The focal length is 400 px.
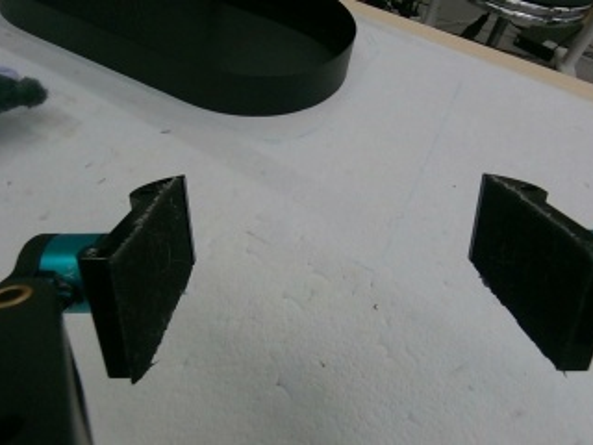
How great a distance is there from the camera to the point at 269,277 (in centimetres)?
18.7

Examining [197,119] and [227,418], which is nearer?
[227,418]

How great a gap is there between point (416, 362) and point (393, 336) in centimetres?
1.4

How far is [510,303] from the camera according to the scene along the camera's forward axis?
9.5 centimetres

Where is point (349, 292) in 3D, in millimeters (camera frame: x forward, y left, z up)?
(186, -25, -32)

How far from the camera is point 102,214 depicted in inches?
7.84

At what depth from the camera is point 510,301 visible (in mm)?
95

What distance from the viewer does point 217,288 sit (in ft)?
0.592

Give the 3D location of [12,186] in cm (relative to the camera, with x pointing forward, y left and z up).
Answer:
(20.4, 14.4, 1.8)

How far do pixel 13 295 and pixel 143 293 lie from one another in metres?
0.021

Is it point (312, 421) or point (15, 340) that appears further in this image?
point (312, 421)

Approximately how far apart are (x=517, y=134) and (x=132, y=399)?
282 mm

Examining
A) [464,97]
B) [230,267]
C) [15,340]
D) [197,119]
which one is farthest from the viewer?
[464,97]

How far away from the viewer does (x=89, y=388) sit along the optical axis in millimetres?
149

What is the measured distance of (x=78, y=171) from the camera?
0.704 feet

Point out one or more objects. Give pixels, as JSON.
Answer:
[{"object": "oval tray", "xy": [186, 56]}]

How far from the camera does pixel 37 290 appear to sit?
0.068 metres

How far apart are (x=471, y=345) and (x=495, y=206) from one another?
0.099 metres
